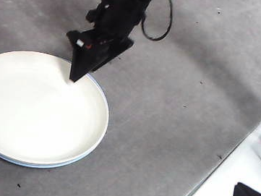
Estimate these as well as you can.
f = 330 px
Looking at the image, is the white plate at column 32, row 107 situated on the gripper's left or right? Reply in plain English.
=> With respect to the fingers, the white plate at column 32, row 107 is located on the left.
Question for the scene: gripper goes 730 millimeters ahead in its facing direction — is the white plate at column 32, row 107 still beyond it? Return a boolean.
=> false
